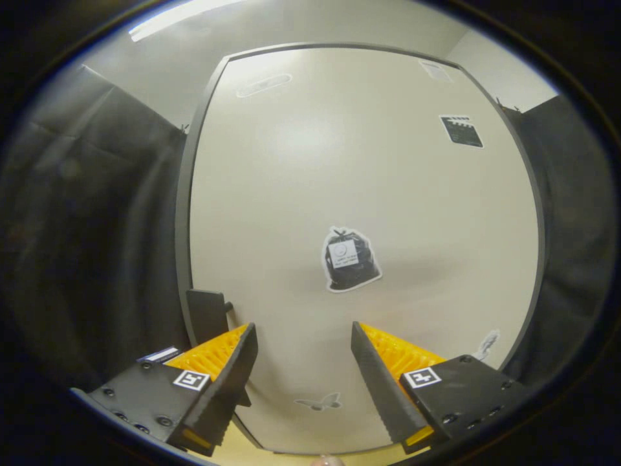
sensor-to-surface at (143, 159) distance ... 58.0 cm
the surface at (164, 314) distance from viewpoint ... 62.9 cm
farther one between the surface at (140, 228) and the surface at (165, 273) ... The surface at (165, 273)
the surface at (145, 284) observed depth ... 57.4 cm
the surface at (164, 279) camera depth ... 67.8 cm
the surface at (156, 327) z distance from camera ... 56.5 cm
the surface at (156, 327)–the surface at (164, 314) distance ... 7.8 cm
